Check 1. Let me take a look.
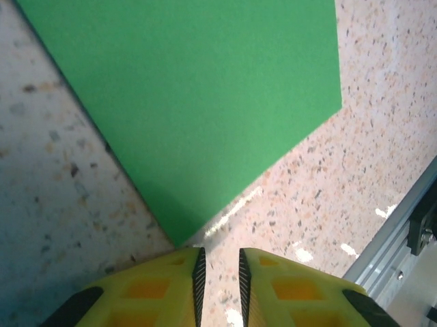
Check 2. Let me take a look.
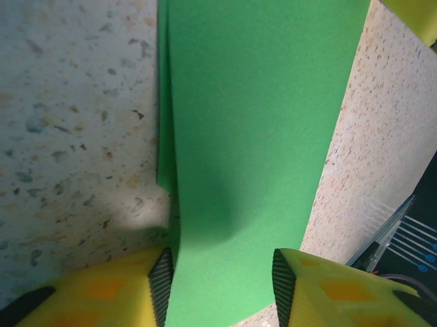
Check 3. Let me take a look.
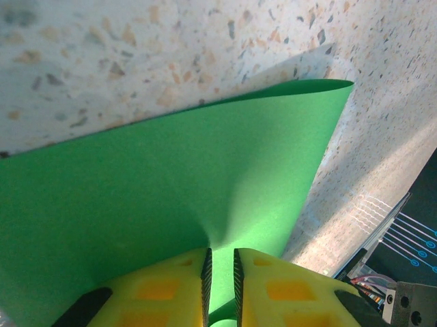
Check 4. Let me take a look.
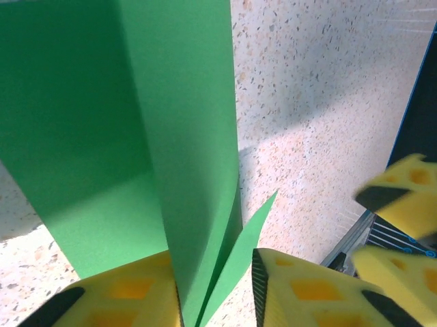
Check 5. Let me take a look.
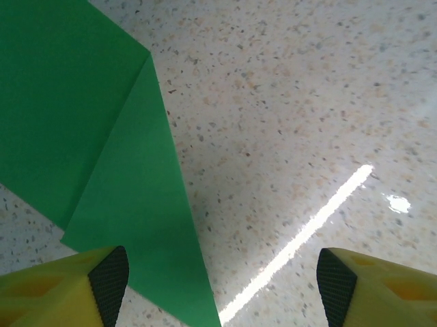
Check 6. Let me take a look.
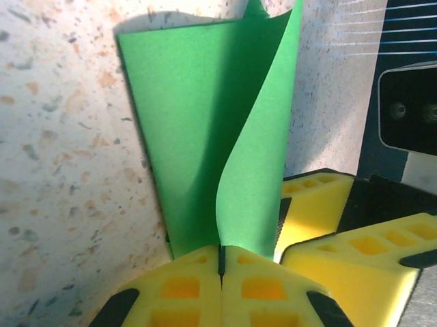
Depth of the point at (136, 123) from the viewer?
7.2 centimetres

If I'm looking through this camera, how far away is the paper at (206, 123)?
8.3 centimetres

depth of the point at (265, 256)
11.3 centimetres

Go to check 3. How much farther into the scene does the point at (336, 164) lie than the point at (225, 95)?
8.0 centimetres

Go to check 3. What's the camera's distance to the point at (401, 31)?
11.1 centimetres

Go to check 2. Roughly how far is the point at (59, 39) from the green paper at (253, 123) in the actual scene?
6.3 centimetres

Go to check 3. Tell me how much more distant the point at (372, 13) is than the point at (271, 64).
2.1 centimetres

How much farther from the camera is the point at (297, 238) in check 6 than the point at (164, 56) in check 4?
4.3 centimetres

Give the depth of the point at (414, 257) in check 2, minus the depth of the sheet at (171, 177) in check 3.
59.5 centimetres

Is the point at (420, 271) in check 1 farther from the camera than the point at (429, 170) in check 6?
Yep

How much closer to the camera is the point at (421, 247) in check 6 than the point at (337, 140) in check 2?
6.9 centimetres

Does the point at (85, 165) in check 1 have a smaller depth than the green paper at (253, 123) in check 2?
Yep

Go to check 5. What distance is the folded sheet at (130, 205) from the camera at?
14.4 centimetres

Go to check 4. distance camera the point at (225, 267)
18.2 centimetres

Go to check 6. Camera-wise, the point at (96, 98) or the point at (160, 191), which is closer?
The point at (96, 98)

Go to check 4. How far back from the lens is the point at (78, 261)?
10.7 centimetres

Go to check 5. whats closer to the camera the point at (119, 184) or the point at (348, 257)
The point at (348, 257)

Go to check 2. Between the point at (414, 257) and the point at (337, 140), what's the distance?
69.8 centimetres

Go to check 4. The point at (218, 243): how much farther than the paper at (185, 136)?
4.8 centimetres

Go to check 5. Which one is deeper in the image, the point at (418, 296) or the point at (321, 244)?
The point at (321, 244)

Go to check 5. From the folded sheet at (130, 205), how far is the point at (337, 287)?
10.7 centimetres

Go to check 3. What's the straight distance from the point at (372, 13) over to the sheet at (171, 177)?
8.7 centimetres

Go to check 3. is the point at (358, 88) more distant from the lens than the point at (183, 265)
Yep

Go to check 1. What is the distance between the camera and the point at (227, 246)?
10.4 centimetres

